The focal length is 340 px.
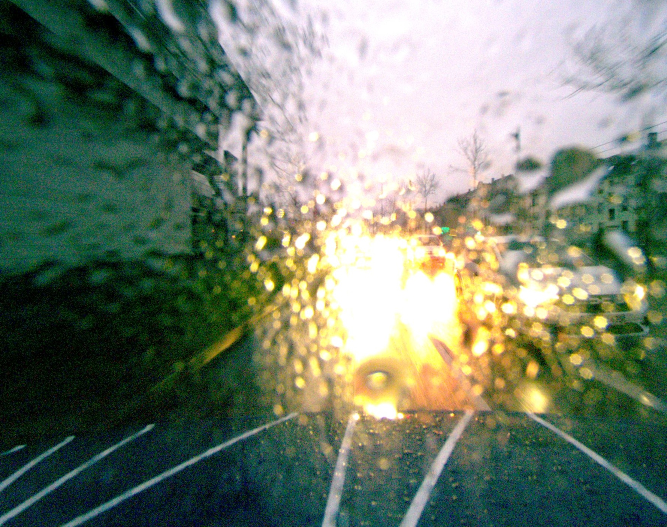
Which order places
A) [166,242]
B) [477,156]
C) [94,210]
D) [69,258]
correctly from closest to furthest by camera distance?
[69,258] < [94,210] < [477,156] < [166,242]

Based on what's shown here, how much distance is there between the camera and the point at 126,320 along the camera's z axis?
639cm

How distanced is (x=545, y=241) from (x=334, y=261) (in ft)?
142

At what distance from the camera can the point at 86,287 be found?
1170 cm

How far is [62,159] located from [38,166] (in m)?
1.21

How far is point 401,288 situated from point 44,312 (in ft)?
29.6

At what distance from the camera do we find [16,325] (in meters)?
6.83

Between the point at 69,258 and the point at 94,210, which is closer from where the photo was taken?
the point at 69,258

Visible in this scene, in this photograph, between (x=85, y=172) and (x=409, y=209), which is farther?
(x=409, y=209)

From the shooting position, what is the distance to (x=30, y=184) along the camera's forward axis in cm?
1376

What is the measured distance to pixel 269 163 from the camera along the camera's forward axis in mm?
10647

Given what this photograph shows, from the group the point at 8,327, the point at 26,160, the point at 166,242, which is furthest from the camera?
the point at 166,242

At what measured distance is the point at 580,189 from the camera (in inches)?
2159

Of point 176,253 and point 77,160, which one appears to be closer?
point 77,160

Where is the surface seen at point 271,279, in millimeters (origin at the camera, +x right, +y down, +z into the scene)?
(-2147, 529, 12298)

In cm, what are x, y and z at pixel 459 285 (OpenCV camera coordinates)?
(272, 45, 714)

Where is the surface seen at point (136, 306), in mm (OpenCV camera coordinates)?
(-4365, 930, 8037)

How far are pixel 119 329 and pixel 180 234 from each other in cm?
2140

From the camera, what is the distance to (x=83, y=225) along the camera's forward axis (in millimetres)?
16439

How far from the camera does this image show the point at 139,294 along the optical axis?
33.7 feet

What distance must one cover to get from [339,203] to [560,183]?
56.4m

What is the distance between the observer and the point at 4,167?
12700mm

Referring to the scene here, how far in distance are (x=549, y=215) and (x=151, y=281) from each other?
72191 mm
